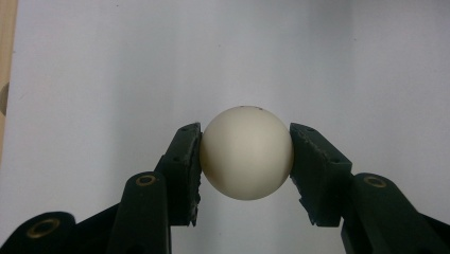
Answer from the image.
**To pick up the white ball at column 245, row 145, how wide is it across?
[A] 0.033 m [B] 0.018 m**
A

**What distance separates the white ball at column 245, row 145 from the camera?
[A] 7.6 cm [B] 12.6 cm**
A

